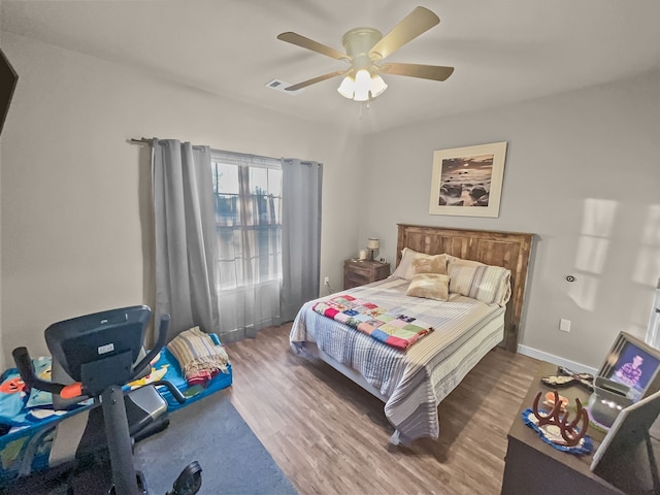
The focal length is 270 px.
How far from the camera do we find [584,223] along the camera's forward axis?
243 cm

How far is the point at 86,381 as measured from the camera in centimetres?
100

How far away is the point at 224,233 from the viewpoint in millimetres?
2871

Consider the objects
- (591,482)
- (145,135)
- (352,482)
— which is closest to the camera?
(591,482)

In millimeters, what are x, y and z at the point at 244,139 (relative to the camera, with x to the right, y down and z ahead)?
(-913, -1157, 2883)

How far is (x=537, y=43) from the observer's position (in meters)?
1.73

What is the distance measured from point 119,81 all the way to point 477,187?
3523 millimetres

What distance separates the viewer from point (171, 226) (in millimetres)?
2438

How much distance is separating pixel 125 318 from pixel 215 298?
1800mm

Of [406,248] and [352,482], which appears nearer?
[352,482]

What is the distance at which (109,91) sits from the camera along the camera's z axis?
2119 millimetres

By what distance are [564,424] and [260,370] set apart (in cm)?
217

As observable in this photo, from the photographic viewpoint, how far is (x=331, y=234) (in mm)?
3895

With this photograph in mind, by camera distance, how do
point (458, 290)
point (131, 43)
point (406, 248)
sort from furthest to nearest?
point (406, 248) > point (458, 290) > point (131, 43)

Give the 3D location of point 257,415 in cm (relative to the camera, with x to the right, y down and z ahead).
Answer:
(-53, 122, 196)

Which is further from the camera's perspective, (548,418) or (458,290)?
(458,290)

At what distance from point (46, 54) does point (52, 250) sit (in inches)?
54.1

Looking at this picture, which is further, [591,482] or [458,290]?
[458,290]

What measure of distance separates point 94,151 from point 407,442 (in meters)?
3.09

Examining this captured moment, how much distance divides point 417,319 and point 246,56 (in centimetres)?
243

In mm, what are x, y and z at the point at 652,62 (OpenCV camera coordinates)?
(2286, -1313, 1905)

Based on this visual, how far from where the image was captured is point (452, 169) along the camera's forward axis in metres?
3.19

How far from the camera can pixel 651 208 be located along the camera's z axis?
2137 mm
